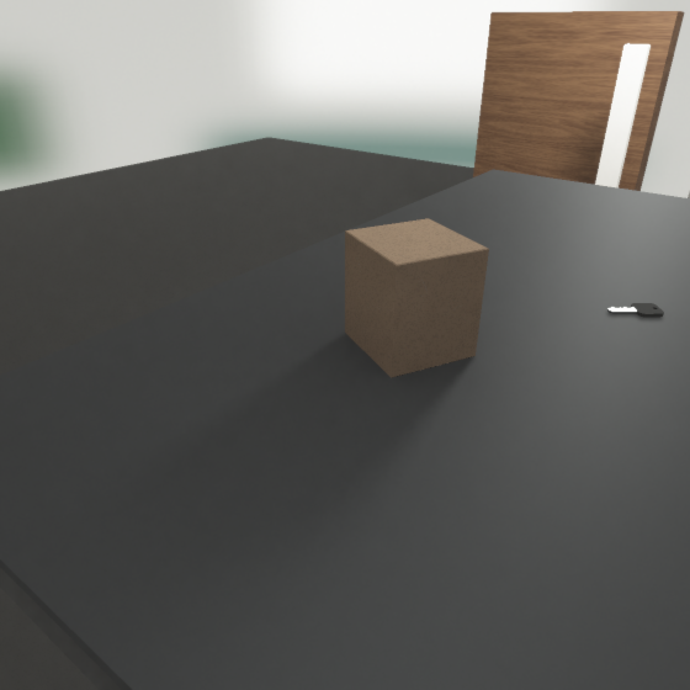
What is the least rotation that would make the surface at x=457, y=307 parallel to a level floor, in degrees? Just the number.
90

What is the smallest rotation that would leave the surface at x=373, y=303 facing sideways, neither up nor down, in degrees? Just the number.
0

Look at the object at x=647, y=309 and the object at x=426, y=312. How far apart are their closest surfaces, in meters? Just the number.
0.16

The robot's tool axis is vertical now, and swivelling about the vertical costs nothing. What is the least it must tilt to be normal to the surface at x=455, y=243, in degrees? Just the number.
0

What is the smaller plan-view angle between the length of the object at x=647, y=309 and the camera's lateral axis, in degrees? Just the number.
2

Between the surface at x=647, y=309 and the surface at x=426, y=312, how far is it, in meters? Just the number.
0.25

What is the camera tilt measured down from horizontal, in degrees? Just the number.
29

